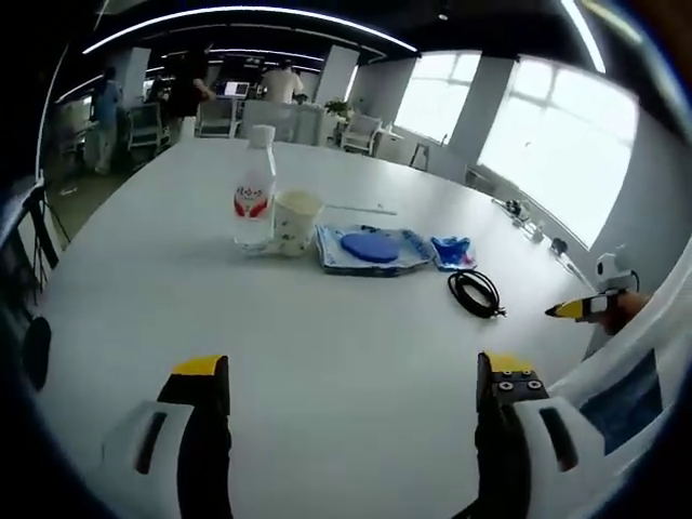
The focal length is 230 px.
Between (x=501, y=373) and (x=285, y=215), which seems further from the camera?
(x=285, y=215)

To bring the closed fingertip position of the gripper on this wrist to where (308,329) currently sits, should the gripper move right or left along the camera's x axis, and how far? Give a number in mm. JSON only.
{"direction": "left", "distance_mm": 47}

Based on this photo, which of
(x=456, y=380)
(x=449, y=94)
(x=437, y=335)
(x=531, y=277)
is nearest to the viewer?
(x=456, y=380)

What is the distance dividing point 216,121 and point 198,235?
2.550 m

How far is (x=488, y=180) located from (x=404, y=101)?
2.701 m

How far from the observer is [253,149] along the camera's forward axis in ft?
0.745

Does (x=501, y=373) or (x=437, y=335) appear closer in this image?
(x=501, y=373)

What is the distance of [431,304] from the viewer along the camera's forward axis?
33.6cm

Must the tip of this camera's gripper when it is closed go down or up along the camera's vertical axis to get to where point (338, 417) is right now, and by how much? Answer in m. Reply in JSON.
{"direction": "down", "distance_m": 0.098}

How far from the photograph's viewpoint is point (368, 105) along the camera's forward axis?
4736 mm

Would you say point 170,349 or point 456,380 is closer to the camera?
point 170,349

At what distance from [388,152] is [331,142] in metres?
0.896

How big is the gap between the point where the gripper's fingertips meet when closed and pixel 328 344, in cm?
12.3

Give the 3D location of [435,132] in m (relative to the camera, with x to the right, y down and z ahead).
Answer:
(1.298, -1.973, 3.058)

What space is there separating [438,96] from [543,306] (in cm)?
378.2

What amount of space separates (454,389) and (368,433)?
12.3cm

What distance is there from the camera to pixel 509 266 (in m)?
0.557

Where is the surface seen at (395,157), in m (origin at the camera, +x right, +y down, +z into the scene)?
(0.665, -1.579, 3.327)

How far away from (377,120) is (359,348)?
11.277ft

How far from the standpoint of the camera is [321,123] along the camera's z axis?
1099 millimetres

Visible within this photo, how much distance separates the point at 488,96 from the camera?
6.540 feet

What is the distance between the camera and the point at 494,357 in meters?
0.092

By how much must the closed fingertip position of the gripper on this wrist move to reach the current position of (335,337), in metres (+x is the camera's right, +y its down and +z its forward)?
(-0.017, 0.040, 0.122)

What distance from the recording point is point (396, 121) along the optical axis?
3892 millimetres

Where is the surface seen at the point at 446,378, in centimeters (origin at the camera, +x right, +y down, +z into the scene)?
(11.3, 14.8, 23.3)

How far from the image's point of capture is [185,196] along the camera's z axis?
37.2 centimetres

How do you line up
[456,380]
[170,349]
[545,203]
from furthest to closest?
[545,203] > [456,380] > [170,349]
